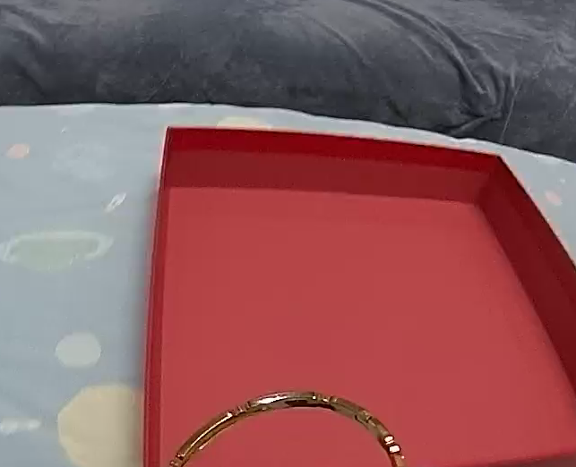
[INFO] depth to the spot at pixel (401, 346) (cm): 29.8
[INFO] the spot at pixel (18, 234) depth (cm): 32.6
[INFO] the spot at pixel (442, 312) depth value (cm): 32.3
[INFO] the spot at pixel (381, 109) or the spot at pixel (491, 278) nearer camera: spot at pixel (491, 278)
